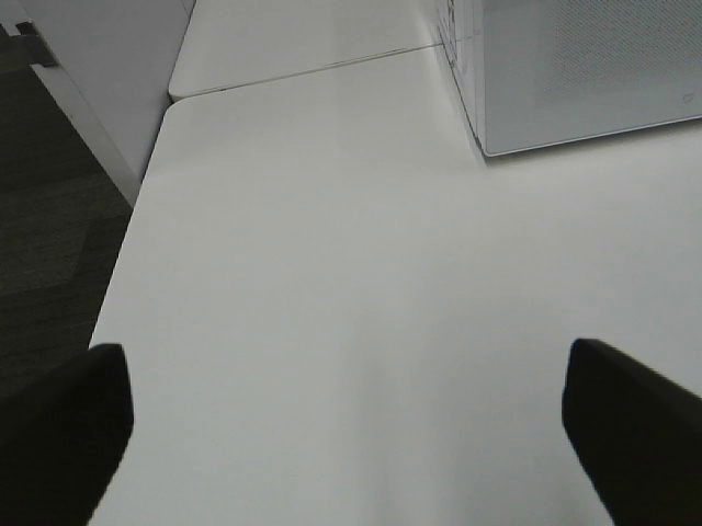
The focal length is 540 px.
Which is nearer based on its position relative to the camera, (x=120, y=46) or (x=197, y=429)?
(x=197, y=429)

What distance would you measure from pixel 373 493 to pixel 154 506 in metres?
0.155

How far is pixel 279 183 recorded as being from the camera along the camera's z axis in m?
0.589

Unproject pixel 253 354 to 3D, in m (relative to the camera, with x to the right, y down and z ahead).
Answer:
(-0.078, 0.095, 0.447)

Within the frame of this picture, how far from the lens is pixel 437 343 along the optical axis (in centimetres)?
41.8

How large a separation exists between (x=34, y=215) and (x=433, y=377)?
2.097m

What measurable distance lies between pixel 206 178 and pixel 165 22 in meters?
0.338

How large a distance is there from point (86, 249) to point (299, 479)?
1.741 m

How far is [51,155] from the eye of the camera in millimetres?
2333

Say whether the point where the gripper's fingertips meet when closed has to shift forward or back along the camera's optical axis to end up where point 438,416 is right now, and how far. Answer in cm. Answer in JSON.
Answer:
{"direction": "forward", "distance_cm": 25.8}

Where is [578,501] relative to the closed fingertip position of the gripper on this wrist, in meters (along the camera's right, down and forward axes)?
(0.137, 0.125, 0.205)

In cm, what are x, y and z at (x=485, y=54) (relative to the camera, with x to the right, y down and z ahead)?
(11.0, -15.0, 44.0)

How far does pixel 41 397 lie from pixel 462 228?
0.428 meters

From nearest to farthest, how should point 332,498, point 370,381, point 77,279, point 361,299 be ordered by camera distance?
point 332,498 < point 370,381 < point 361,299 < point 77,279

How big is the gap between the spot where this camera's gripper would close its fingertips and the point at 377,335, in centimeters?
31.7

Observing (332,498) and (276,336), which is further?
(276,336)

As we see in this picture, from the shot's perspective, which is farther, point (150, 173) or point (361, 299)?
point (150, 173)

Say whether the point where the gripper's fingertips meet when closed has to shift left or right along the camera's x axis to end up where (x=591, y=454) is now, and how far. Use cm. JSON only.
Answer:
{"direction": "right", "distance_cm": 4.9}

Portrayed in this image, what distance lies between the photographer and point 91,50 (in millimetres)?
598

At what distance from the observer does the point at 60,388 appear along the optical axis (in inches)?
3.76

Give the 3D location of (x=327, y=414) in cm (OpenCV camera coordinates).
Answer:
(-1.6, 12.9, 39.8)

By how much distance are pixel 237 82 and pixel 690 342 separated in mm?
616

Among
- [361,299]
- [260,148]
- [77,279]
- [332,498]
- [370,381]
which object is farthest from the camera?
[77,279]

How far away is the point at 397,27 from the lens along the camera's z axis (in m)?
0.757

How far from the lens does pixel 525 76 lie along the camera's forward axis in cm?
45.1

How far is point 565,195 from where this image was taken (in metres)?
0.485

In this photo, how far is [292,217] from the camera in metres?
0.549
